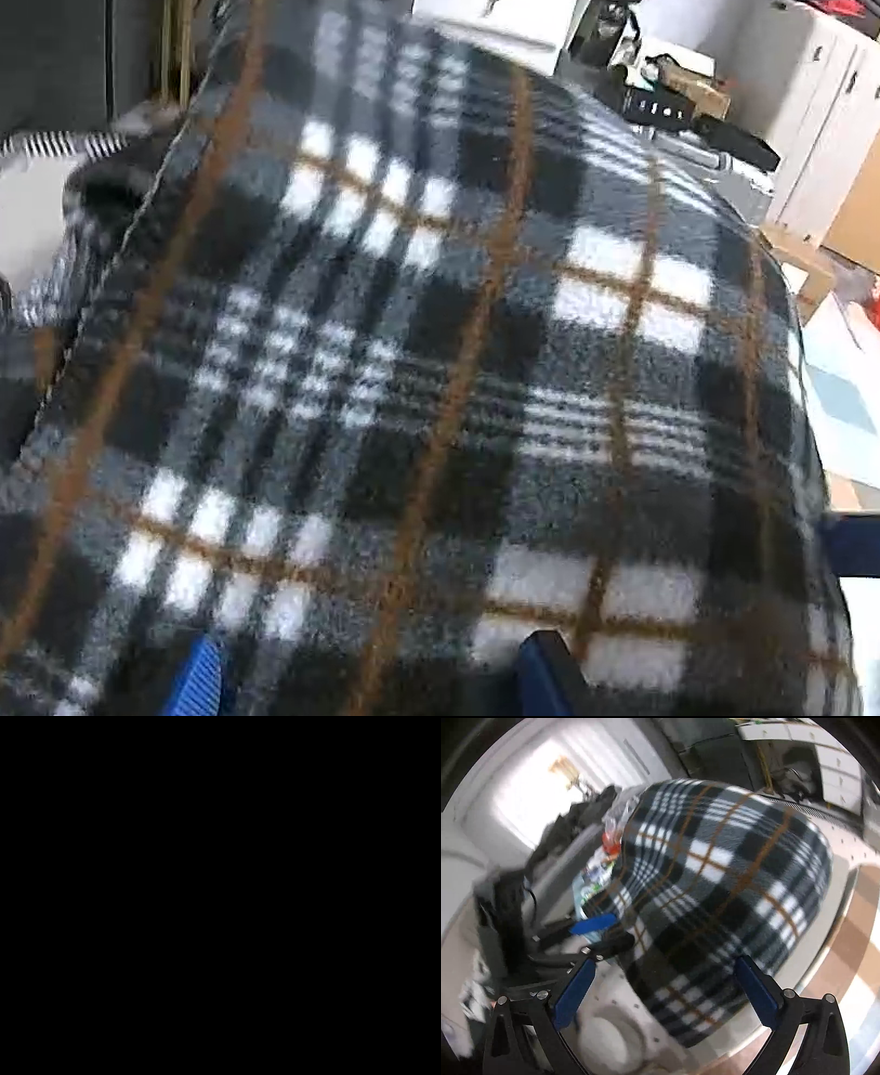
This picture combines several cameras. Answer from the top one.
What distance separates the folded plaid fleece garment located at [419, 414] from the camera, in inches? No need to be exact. Its depth is about 5 in.
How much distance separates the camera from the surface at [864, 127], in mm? The surface at [864, 127] sits about 1364 mm away.
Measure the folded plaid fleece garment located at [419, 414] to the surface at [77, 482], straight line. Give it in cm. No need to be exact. Around 7 cm.
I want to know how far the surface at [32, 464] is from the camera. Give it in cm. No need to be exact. I'd estimate 10 cm.
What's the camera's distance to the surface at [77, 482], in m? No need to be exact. Estimated at 0.10 m.
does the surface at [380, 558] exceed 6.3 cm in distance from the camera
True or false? True
